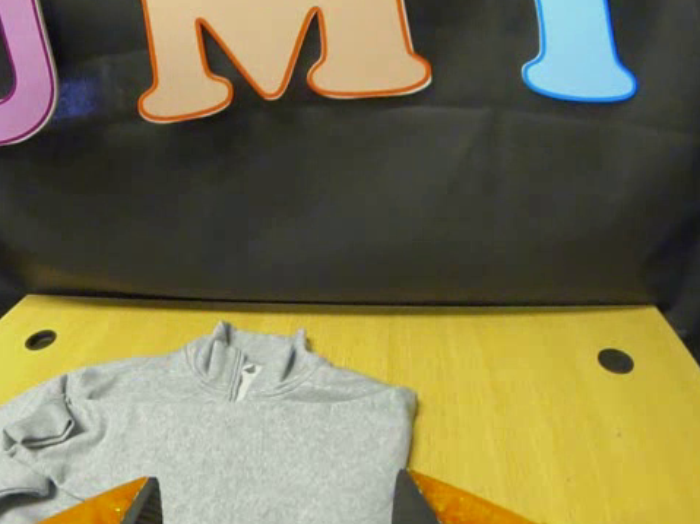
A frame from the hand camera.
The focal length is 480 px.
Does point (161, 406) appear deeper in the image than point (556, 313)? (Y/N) N
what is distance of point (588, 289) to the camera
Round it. Around 0.66 m.
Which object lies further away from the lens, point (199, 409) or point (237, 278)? Point (237, 278) is farther.
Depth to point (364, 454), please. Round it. I'd say 0.41 m.
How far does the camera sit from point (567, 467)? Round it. Approximately 0.39 m.
